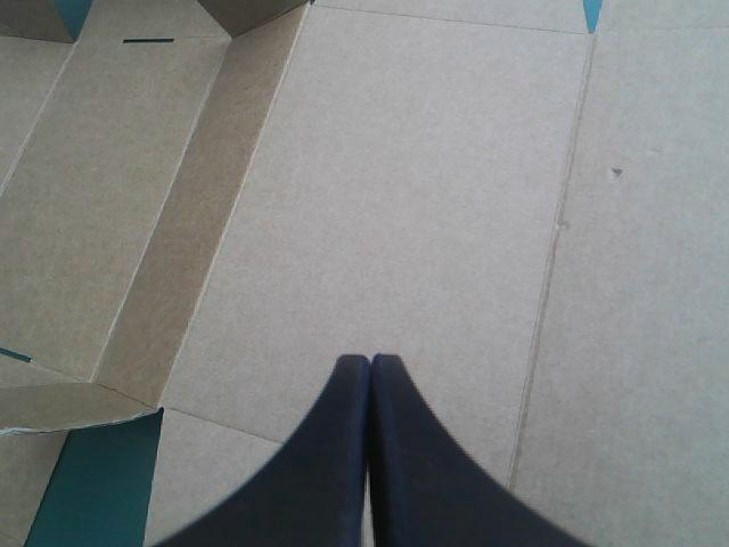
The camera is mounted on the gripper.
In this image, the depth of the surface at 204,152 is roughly 41 centimeters.
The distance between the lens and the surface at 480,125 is 35 centimeters.
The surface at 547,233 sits 31 centimeters from the camera.
